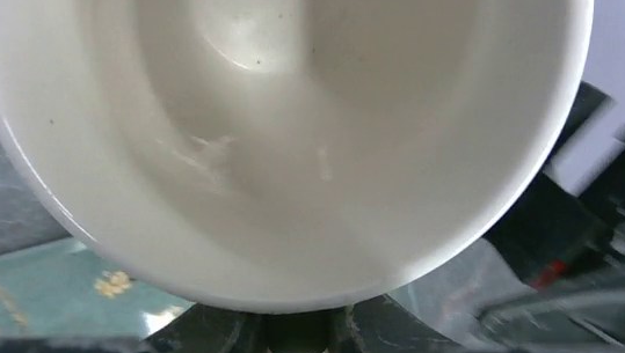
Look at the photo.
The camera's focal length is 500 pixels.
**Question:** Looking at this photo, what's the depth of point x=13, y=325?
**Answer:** About 0.345 metres.

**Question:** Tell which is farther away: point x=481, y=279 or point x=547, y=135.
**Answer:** Point x=481, y=279.

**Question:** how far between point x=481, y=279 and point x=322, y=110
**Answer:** About 0.575 metres.

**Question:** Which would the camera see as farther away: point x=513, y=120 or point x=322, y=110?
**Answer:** Point x=322, y=110.

